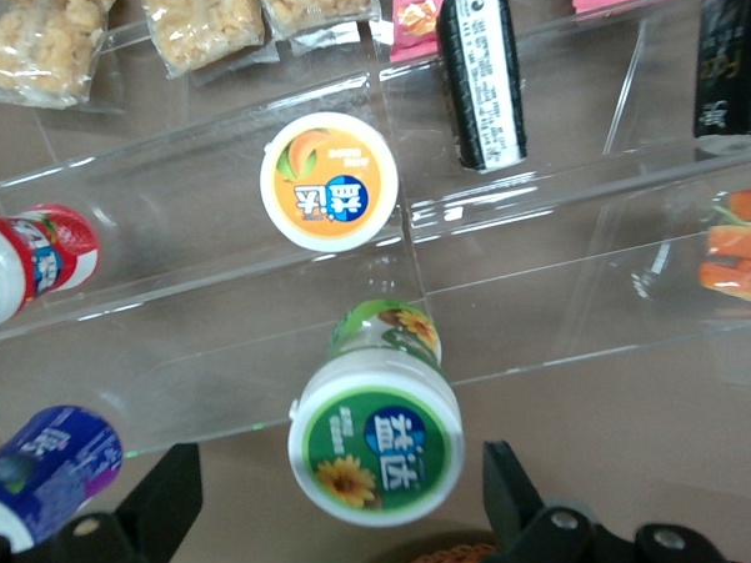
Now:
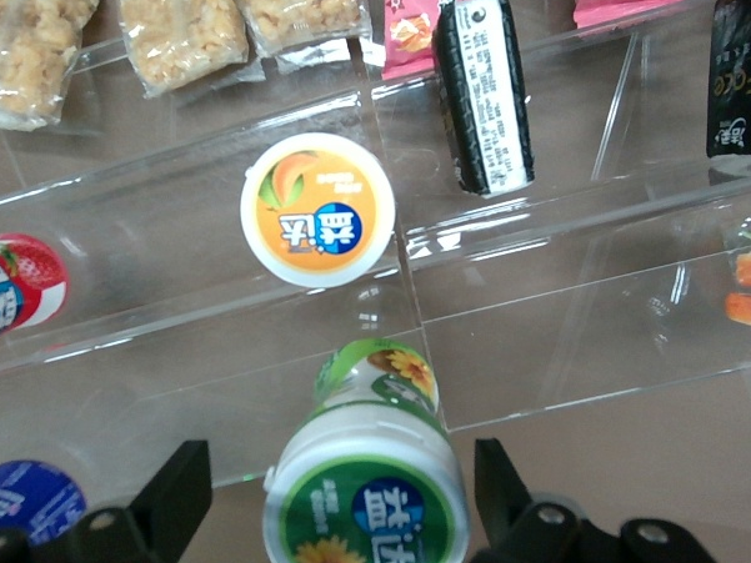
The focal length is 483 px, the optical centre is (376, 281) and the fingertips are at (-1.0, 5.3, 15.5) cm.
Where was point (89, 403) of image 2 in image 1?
[122, 357]
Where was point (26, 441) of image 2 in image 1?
[69, 388]
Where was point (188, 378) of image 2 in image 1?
[211, 335]
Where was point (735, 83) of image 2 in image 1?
[718, 67]
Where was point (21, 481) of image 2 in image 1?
[66, 422]
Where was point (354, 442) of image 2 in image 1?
[366, 376]
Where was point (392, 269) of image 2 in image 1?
[396, 237]
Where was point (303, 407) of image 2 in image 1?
[316, 363]
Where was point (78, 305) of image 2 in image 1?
[108, 270]
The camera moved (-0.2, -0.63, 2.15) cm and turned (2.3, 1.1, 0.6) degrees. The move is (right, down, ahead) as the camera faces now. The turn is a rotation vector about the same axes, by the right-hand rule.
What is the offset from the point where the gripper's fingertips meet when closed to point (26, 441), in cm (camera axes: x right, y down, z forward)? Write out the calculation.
In image 1: (69, 388)
Lens distortion: small
Corrected for the turn = (69, 388) rotated by (-2.3, -1.1, -0.6) degrees = (54, 413)
Shift in x = 54 − 26 = 28 px
Pixels from centre = 54 − 376 = -322 px
Depth = (focal length × move right − pixels from centre × move ahead) / shift = (483 × (-0.2) − (-322) × 2.15) / 28 = (-96.6 − (-692.3)) / 28 = 595.7 / 28 = 21.3 cm
Right of the camera ≈ -15.7 cm
Down from the camera ≈ 7.1 cm
From the fingertips = (right, down, depth) − fingertips = (-15.7, 7.1, 21.3) − (-1.0, 5.3, 15.5) = (-14.7, 1.8, 5.8) cm
Would closing now pinch that exact spot? no
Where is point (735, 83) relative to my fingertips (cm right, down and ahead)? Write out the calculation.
In image 1: (718, 67)
Lens distortion: small
Corrected for the turn = (718, 67) rotated by (-2.3, -1.1, -0.6) degrees = (697, 89)
Shift in x = 697 − 735 = -38 px
Pixels from centre = 697 − 376 = 321 px
Depth = (focal length × move right − pixels from centre × move ahead) / shift = (483 × (-0.2) − 321 × 2.15) / (-38) = (-96.6 − 690.15) / (-38) = -786.75 / (-38) = 20.7 cm
Right of the camera ≈ 15.6 cm
Down from the camera ≈ -8.6 cm
From the fingertips = (right, down, depth) − fingertips = (15.6, -8.6, 20.7) − (-1.0, 5.3, 15.5) = (16.6, -13.9, 5.2) cm
Would closing now pinch that exact spot? no
